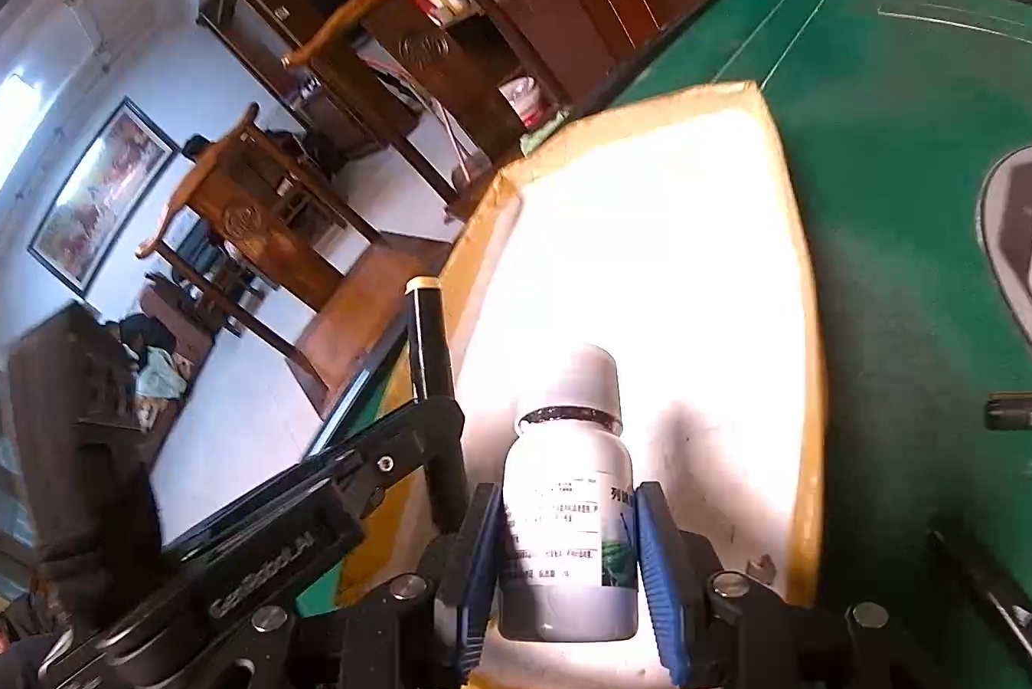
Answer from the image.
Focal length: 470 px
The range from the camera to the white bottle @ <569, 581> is 4 inches.
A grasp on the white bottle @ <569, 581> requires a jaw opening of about 1 inch.
